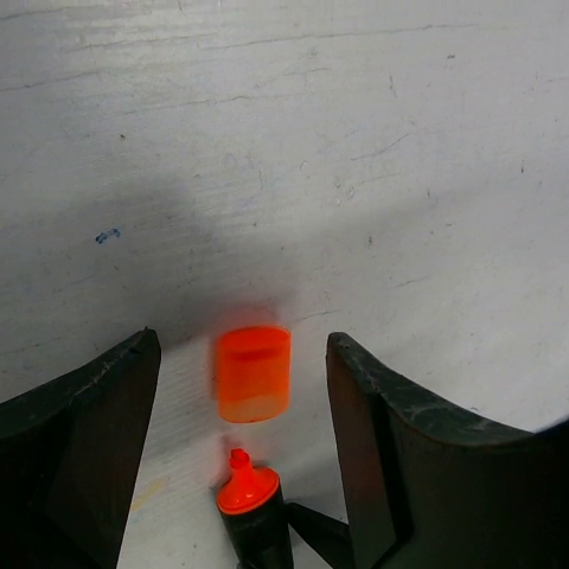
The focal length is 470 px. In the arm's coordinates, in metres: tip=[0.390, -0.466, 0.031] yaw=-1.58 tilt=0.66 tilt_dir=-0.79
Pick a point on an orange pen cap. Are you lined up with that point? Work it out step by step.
Orange pen cap: pixel (254, 373)
Where the gripper would land, going straight down: (221, 322)
Gap right in the image ≈ 0.006 m
Gap up in the image ≈ -0.016 m
Image right, in the arm's axes = (cos(yaw), sin(yaw)) = (cos(-1.58), sin(-1.58)) = (-0.009, -1.000)
Image up, in the arm's axes = (-sin(yaw), cos(yaw)) = (1.000, -0.009)
Move = gap right * image right + gap up * image up = 0.006 * (-0.009, -1.000) + (-0.016) * (1.000, -0.009) = (-0.016, -0.006) m
Goal = tip + move = (0.390, -0.466) + (-0.016, -0.006) = (0.374, -0.472) m
Distance to move = sqrt((-0.016)^2 + (-0.006)^2) = 0.017 m
Lined up (within 0.02 m)? 0.017 < 0.02, so yes
